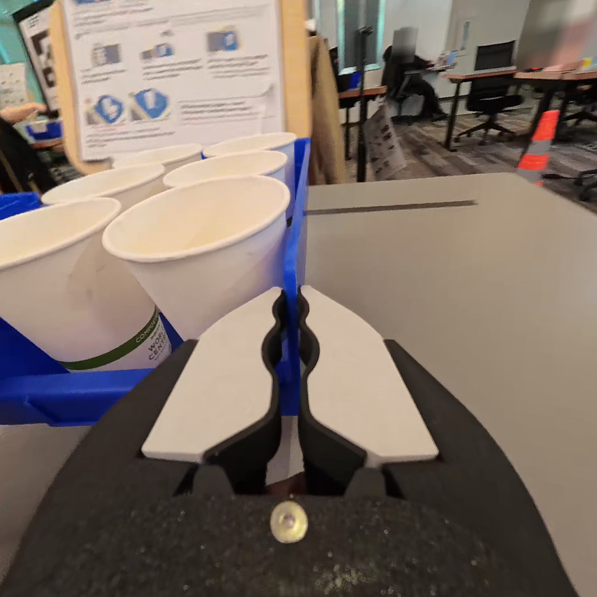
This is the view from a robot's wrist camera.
- So how far away from us is the spot at <194, 80> in this picture? Roughly is fine.
- Roughly 40cm
- How far is it from the spot at <338, 138> over to the spot at <22, 141>? Roughly is fine.
- Roughly 145cm
- At what distance from the camera does the spot at <90, 381> appear? Roughly is fine.
- Roughly 15cm
- What is the depth value of the spot at <531, 295>? Roughly is fine.
- Roughly 32cm
- Say whether the spot at <338, 138> sits closer to the lens than the spot at <22, 141> does.
- No
- Where along the depth axis is the spot at <153, 91>, counting from the camera? Roughly is fine.
- Roughly 41cm
- What's the camera's distance to the spot at <313, 24>? Roughly is fine.
- Roughly 327cm
